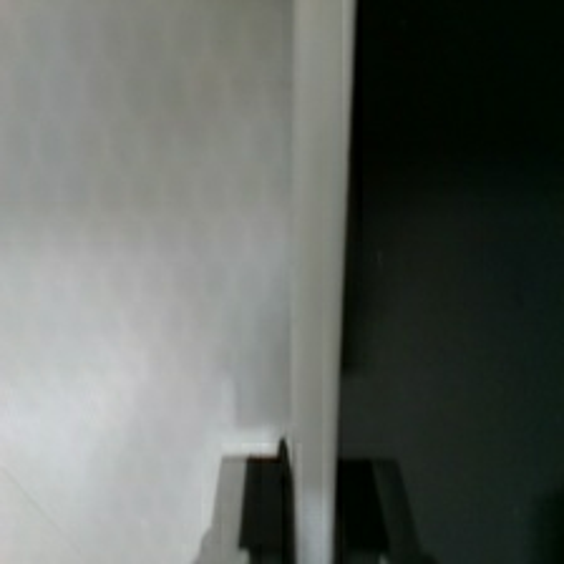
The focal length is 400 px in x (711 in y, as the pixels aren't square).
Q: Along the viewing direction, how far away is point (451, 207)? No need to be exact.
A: roughly 9 centimetres
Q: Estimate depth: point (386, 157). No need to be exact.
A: roughly 8 centimetres
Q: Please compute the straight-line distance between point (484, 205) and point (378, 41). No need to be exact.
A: roughly 3 centimetres
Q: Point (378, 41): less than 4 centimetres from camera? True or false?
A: false
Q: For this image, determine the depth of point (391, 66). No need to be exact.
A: roughly 8 centimetres
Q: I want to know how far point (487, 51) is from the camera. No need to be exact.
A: roughly 8 centimetres
